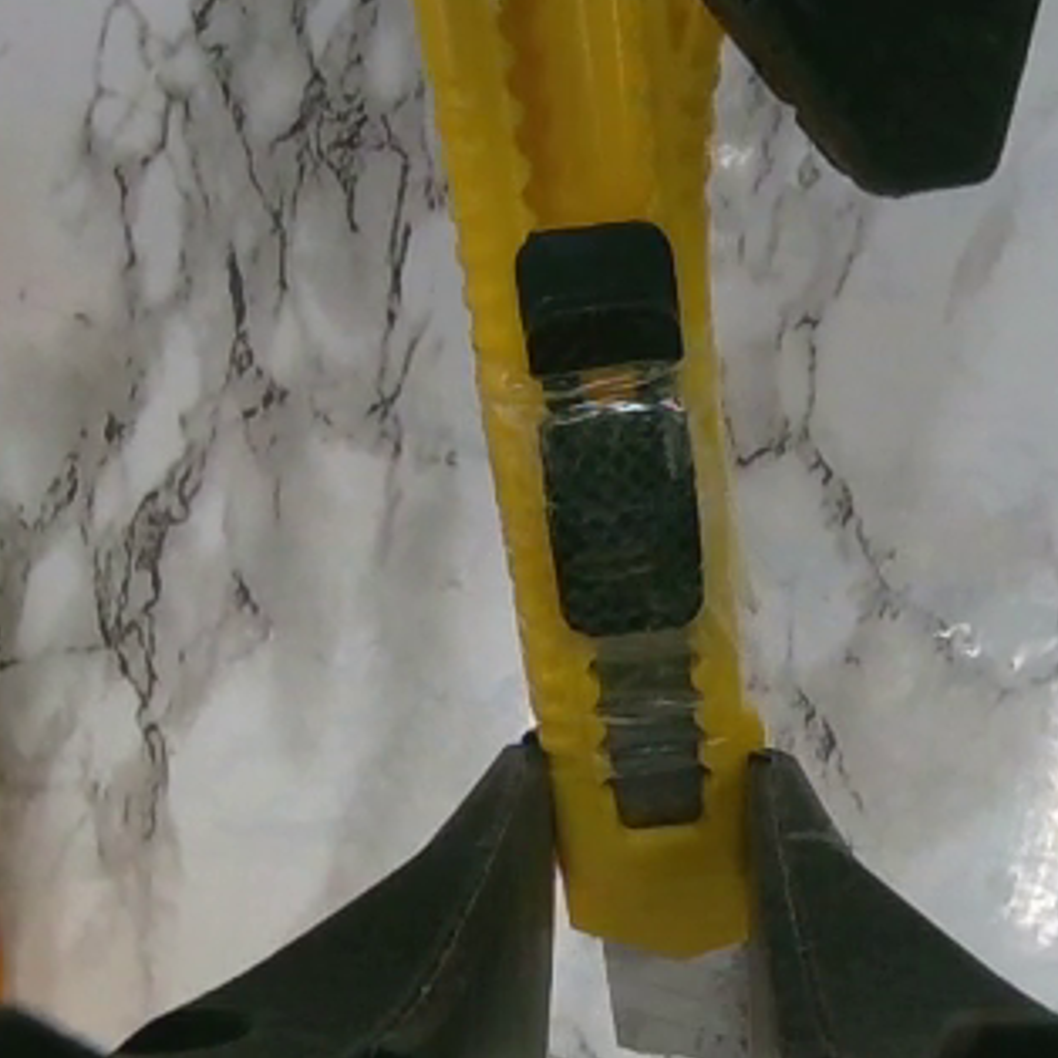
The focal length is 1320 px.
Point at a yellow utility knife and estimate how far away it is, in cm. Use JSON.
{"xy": [564, 35], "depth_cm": 11.0}
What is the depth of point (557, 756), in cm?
13.8
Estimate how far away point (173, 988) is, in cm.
24.2
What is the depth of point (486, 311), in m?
0.120
